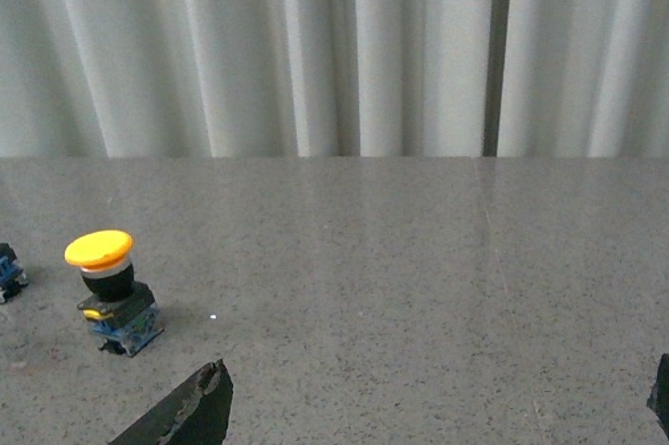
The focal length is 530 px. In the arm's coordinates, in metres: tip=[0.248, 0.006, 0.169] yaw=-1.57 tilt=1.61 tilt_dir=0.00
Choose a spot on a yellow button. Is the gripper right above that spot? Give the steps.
Yellow button: at (111, 290)
Going straight down, the gripper lands: below the image
Error right in the image ≈ -0.181 m
Error up in the image ≈ 0.200 m
Image right, in the arm's axes = (cos(yaw), sin(yaw)) = (cos(-1.57), sin(-1.57)) = (0.001, -1.000)
Image up, in the arm's axes = (-sin(yaw), cos(yaw)) = (1.000, 0.001)
Move = error right · image right + error up · image up = -0.181 · (0.001, -1.000) + 0.200 · (1.000, 0.001) = (0.200, 0.181) m
Target = tip + move = (0.248, 0.006) + (0.200, 0.181) = (0.448, 0.187) m
Length of the move = √(0.200² + 0.181²) = 0.270 m
Lined up (within 0.02 m)? 0.270 ≥ 0.02, so no
